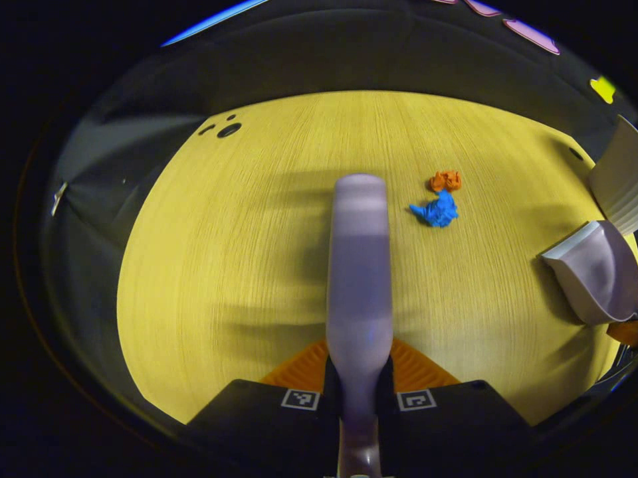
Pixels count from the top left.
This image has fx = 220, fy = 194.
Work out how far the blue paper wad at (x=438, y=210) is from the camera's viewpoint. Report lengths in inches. Along the camera's viewing axis, the blue paper wad at (x=438, y=210) is 6.7 in out.
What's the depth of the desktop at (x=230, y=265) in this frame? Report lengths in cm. The desktop at (x=230, y=265) appears at a camera distance of 20.8 cm.
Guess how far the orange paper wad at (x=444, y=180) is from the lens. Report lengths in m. The orange paper wad at (x=444, y=180) appears at a camera distance of 0.192 m.
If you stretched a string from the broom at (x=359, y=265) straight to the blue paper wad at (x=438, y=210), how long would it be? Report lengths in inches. The broom at (x=359, y=265) and the blue paper wad at (x=438, y=210) are 4.4 in apart.
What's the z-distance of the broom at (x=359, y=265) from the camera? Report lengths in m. The camera sees the broom at (x=359, y=265) at a depth of 0.114 m.
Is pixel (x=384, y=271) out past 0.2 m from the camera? no
